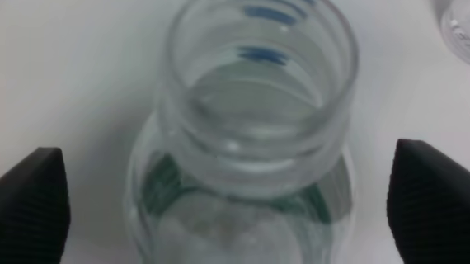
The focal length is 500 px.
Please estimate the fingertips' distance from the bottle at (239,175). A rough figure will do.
about 4 inches
